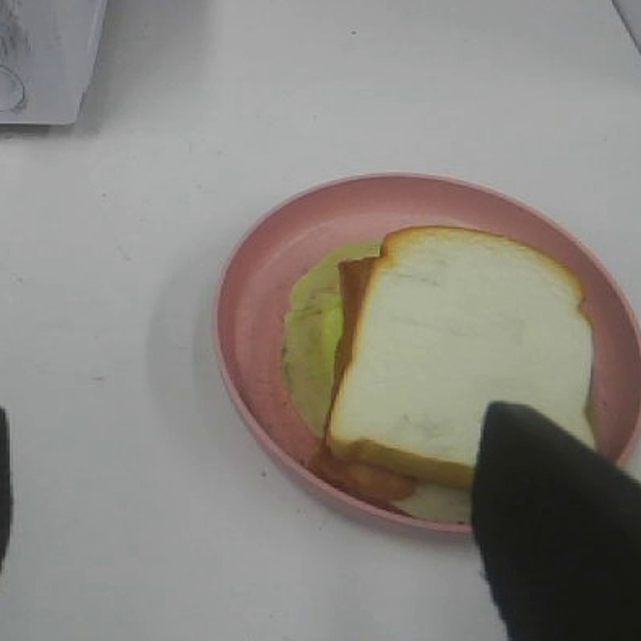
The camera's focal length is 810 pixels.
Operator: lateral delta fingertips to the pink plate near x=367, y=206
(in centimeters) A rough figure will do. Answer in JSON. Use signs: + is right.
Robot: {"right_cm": 8}
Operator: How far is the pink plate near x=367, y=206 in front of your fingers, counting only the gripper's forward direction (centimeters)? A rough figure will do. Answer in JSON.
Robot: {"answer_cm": 34}
